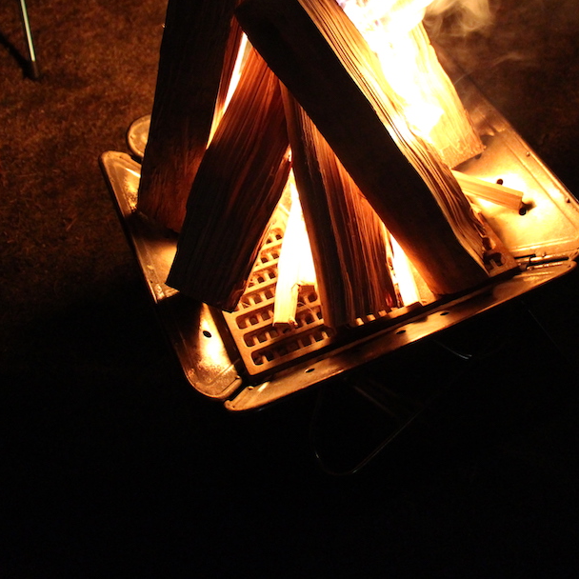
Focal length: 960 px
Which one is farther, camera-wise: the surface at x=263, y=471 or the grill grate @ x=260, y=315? The surface at x=263, y=471.
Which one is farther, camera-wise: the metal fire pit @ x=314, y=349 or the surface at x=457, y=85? The surface at x=457, y=85.
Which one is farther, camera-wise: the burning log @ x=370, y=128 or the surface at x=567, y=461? The surface at x=567, y=461.
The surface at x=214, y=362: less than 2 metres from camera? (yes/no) Yes.
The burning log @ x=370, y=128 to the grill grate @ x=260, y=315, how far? 208 millimetres.
